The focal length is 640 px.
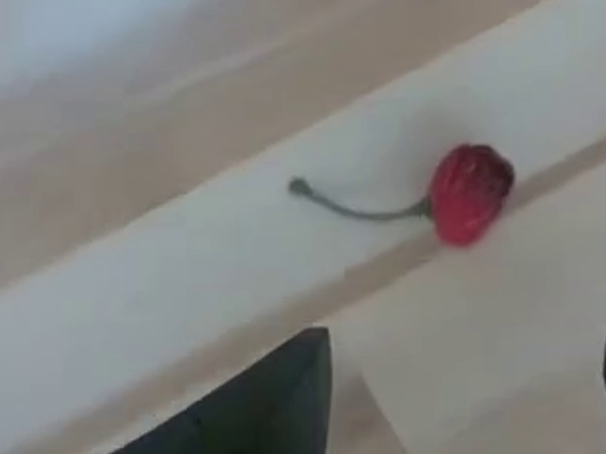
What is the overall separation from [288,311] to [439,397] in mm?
46

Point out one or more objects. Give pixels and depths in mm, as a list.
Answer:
- small red cherry (465, 193): 142 mm

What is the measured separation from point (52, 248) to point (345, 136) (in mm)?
74

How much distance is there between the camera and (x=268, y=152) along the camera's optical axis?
157 mm

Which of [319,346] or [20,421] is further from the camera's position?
[20,421]

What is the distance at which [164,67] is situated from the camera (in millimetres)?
155

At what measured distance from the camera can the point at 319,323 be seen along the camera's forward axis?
0.162 meters

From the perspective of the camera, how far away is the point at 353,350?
16.3 centimetres

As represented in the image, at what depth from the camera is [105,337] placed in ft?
0.535

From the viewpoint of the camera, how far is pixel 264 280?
6.33 inches

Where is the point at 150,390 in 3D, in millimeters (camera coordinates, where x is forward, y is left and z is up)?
(165, 37, -40)

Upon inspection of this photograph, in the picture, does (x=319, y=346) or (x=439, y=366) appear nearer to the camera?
(x=319, y=346)

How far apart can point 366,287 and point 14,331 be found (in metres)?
0.084

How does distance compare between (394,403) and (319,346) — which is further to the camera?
(394,403)

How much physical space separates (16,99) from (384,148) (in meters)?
0.084

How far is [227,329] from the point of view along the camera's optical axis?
6.40 inches

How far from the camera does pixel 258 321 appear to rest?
0.162m

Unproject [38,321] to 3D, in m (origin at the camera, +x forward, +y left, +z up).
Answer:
(0.163, 0.062, -0.023)
